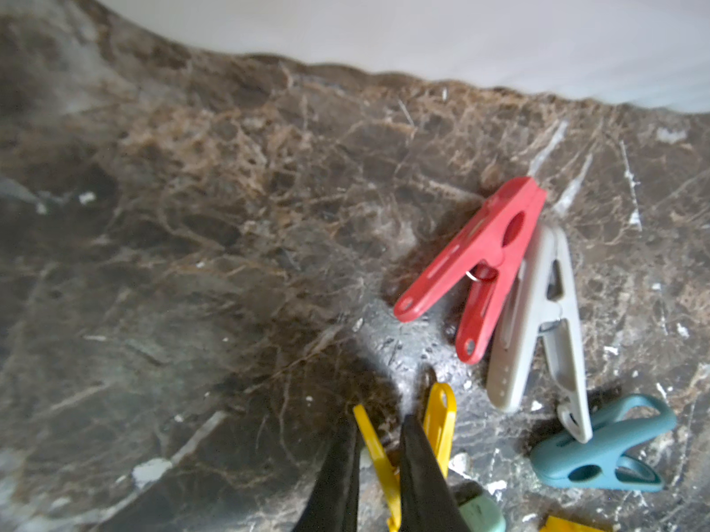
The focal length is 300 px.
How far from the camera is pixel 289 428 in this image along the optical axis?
9.4 cm

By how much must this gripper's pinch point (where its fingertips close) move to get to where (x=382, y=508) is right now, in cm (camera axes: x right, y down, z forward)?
(0.2, 3.0, 1.0)

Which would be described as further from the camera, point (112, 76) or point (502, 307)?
point (502, 307)

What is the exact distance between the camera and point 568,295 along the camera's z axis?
0.298 feet

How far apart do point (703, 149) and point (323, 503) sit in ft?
0.587

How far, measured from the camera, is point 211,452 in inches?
3.56

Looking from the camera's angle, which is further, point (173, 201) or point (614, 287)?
point (614, 287)

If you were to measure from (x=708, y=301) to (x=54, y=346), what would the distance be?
23.9 centimetres

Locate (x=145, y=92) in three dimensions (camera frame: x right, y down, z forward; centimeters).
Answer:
(-4.9, -3.8, 7.4)

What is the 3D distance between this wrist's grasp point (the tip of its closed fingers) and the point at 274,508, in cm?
3.9

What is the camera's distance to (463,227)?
95 millimetres

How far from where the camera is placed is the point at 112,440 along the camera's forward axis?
0.279ft

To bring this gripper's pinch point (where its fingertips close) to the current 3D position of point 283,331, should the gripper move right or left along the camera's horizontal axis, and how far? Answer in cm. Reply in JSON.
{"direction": "left", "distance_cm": 2.8}

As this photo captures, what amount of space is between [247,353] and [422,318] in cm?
5.4

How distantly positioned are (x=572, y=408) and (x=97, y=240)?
155 mm

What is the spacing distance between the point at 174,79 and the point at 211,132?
1.3 centimetres

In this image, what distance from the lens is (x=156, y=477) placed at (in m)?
0.089

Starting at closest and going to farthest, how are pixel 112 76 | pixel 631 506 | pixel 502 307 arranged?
1. pixel 112 76
2. pixel 502 307
3. pixel 631 506

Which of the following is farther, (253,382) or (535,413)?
(535,413)

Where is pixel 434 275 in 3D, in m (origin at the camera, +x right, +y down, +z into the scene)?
(0.024, 0.003, 0.087)

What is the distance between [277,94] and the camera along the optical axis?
0.260 feet

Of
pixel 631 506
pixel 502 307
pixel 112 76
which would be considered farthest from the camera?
pixel 631 506

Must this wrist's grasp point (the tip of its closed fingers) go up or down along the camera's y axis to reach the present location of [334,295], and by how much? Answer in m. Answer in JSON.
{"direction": "up", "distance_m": 0.042}

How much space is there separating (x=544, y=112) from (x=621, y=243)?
5.8 cm

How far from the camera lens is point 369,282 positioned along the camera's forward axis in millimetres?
92

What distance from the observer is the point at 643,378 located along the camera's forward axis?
12.2 centimetres

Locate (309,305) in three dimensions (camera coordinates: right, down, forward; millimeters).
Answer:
(-13, 11, 89)
